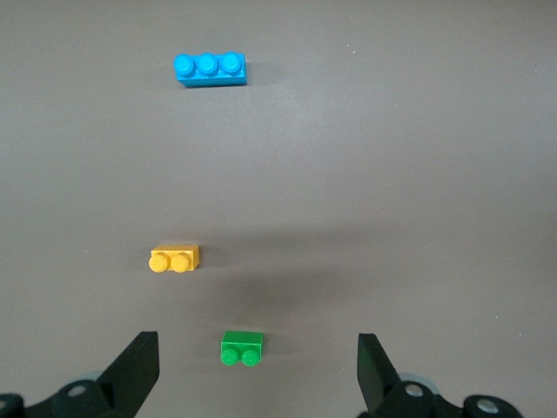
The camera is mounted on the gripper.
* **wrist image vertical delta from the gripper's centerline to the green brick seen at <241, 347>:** down 175 mm
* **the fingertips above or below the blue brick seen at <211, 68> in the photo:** below
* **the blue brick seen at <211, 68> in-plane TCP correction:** left 82 mm, then up 229 mm
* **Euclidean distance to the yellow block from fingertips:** 344 mm
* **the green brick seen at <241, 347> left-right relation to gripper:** left
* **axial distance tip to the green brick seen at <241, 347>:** 340 mm
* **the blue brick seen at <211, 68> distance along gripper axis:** 304 mm
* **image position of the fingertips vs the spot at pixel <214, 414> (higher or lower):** higher
